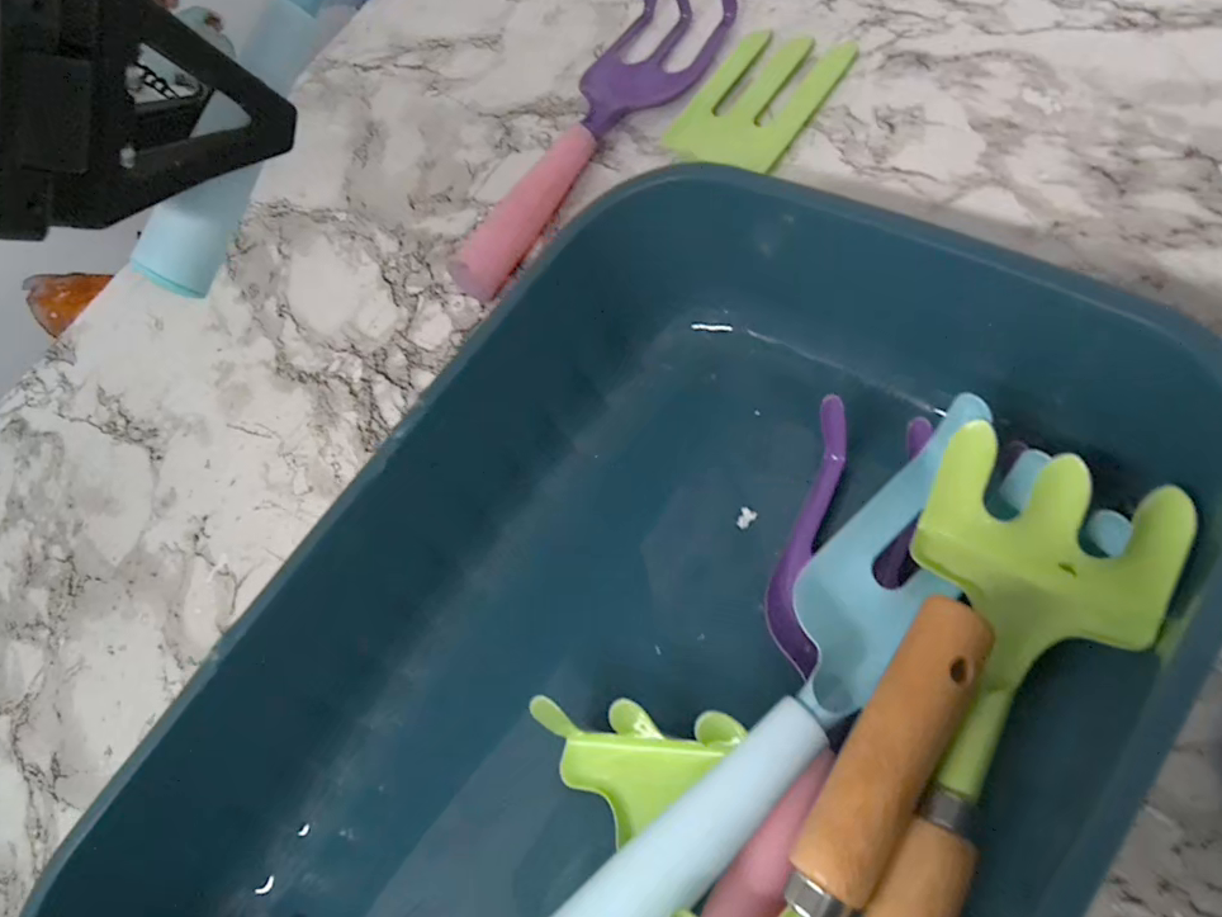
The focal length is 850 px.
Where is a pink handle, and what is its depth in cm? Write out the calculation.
Position in the image: (498, 246)
Opposite edges: (463, 291), (586, 130)
Apparent size = √((586 − 463)² + (291 − 130)²) = 203 px
Real size ≈ 10.5 cm
Distance from the camera = focal length × real size ÷ apparent size = 850 × 10.5 ÷ 203 = 44.0 cm
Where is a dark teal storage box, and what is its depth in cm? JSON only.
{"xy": [533, 553], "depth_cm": 33.6}
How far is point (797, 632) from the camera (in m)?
0.266
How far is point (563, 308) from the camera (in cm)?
31.9
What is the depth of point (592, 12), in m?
0.513
